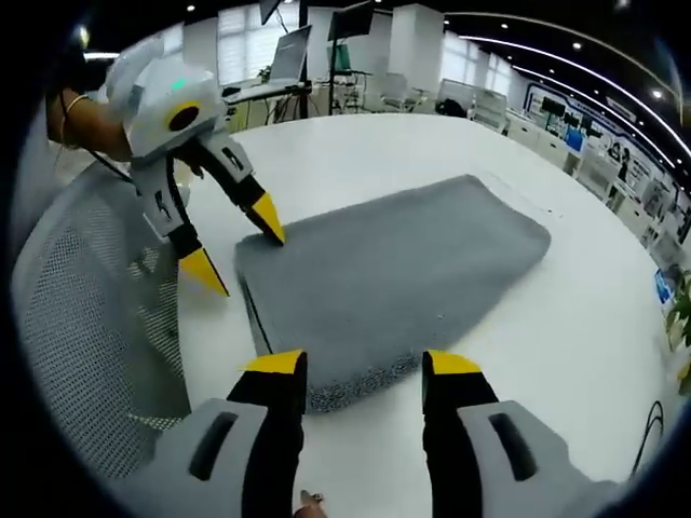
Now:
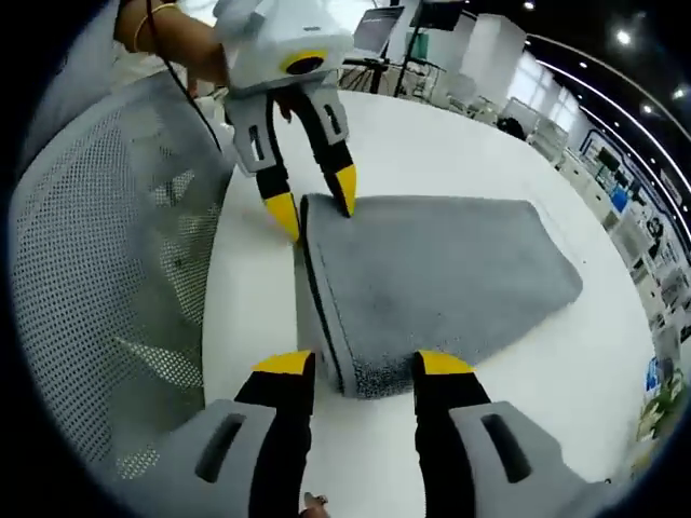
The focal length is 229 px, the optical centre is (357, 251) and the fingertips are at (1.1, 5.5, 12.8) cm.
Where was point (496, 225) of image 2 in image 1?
[441, 207]
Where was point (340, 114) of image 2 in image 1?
[239, 152]
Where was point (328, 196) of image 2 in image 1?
[258, 234]
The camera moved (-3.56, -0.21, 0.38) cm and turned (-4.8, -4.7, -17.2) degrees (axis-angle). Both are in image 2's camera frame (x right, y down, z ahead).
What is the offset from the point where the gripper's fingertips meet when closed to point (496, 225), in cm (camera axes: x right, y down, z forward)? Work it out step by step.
Match in image 1: (441, 207)
Lens distortion: too large to triangulate
Estimated depth ~ 23.9 cm
Right of the camera ~ 16.7 cm
Down from the camera ~ -3.2 cm
From the fingertips = (right, down, depth) - fingertips = (16.7, -3.2, 23.9) - (1.1, 5.5, 12.8) = (15.6, -8.7, 11.1) cm
Between the fingers? no
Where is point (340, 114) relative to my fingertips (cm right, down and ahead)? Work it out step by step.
Match in image 1: (239, 152)
Lens distortion: too large to triangulate
Estimated depth ~ 16.4 cm
Right of the camera ~ -1.4 cm
Down from the camera ~ -11.3 cm
From the fingertips = (right, down, depth) - fingertips = (-1.4, -11.3, 16.4) - (1.1, 5.5, 12.8) = (-2.5, -16.8, 3.6) cm
Between the fingers? no
